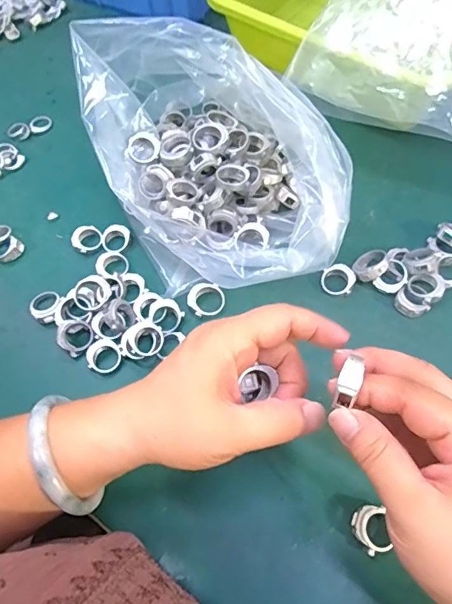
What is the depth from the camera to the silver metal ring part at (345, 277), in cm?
37.3
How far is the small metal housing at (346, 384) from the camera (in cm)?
22.3
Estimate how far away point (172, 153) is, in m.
0.301
